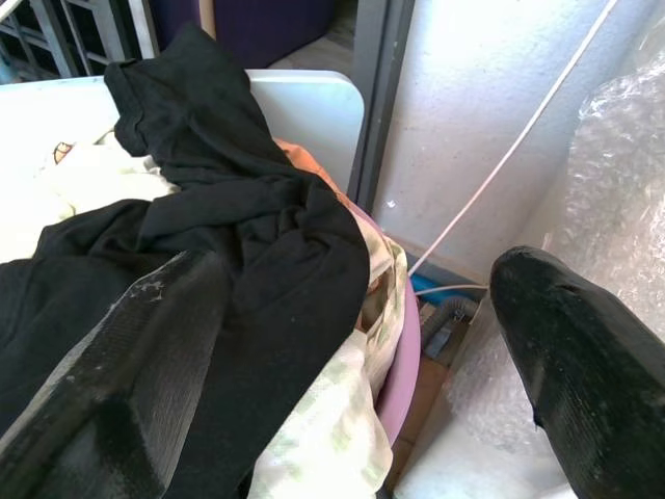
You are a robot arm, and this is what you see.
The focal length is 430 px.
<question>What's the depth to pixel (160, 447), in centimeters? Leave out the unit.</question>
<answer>6.8</answer>
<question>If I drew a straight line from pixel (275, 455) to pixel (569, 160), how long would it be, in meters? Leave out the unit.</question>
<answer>0.216</answer>
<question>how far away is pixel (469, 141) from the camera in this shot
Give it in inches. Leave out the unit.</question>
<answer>31.4</answer>
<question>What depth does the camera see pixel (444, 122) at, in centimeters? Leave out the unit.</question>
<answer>79.4</answer>
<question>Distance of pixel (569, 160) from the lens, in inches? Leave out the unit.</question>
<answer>9.0</answer>
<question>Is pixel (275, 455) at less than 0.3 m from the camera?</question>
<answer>Yes.</answer>
